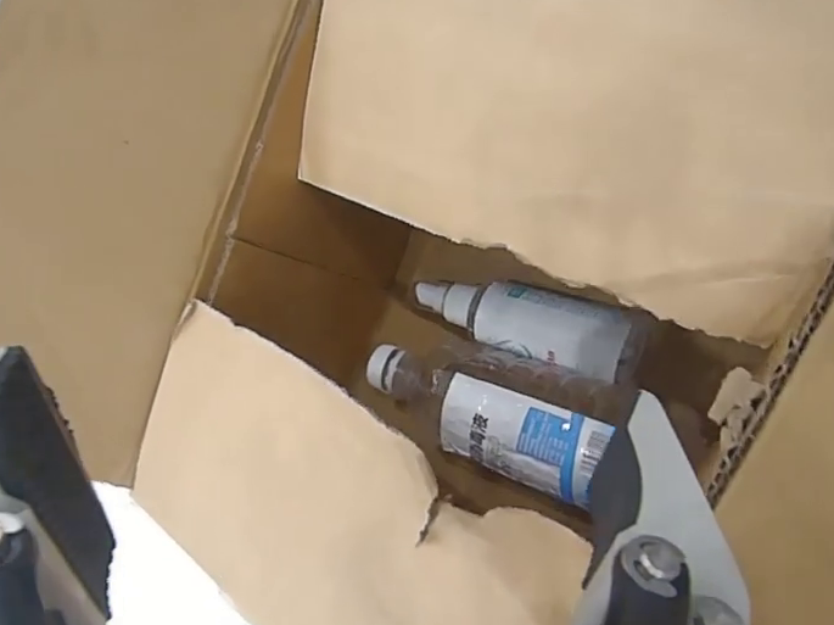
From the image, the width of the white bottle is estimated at 3.8 centimetres.
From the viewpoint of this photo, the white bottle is 31.3 centimetres away.
